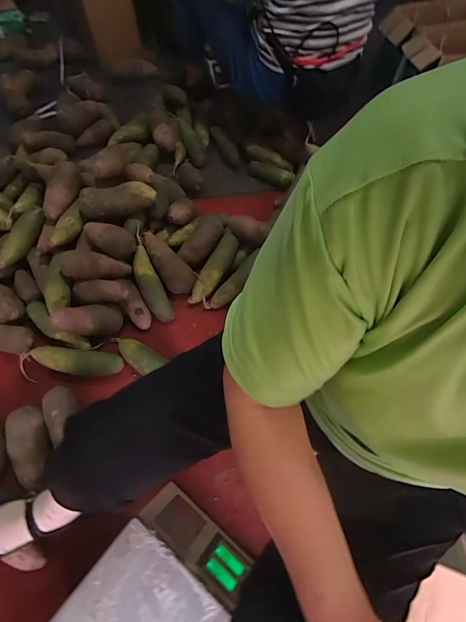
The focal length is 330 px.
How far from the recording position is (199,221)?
0.93m

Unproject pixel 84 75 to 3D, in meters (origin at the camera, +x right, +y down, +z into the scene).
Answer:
(-0.587, -0.934, 1.321)

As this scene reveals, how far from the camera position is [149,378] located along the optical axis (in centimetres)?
42.9

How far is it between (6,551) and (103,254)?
0.61 meters

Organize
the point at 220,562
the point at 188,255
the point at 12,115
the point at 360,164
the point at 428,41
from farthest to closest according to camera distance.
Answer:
the point at 12,115 → the point at 428,41 → the point at 188,255 → the point at 220,562 → the point at 360,164

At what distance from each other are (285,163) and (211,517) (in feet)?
3.48

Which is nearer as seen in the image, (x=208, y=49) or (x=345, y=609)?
(x=345, y=609)

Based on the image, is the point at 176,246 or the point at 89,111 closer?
the point at 176,246

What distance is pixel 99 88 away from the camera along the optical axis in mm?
1327

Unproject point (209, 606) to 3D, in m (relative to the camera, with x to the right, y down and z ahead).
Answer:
(-0.037, 0.474, 0.547)

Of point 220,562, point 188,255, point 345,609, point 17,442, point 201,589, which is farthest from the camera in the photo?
point 188,255

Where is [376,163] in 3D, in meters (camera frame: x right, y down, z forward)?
(0.070, -0.072, 0.161)

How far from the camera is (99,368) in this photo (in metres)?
0.80

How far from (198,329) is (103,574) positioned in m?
0.52

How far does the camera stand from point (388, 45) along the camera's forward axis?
1.28 metres

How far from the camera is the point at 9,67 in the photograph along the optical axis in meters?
1.48

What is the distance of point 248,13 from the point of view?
2.868ft

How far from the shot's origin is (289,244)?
8.55 inches

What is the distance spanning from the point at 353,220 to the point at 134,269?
75.8cm

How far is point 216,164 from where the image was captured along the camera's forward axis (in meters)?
1.16

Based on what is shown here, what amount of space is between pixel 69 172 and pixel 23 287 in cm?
33.0

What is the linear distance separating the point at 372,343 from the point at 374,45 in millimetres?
1536

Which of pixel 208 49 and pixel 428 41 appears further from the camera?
pixel 208 49
